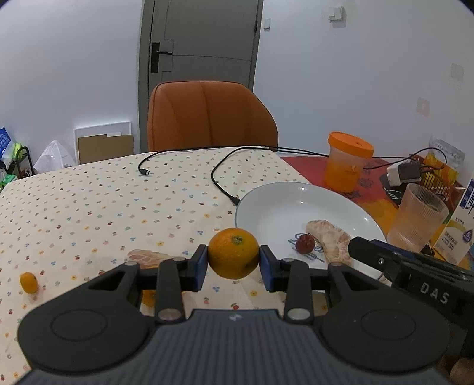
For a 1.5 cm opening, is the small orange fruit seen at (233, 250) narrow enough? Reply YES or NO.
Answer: NO.
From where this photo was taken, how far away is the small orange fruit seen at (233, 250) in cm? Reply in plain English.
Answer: I'd estimate 12.4 cm.
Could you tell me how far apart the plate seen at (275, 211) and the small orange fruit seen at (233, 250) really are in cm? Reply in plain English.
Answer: The distance is about 20.0 cm.
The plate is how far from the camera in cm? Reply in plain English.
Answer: Its depth is about 31.5 cm.
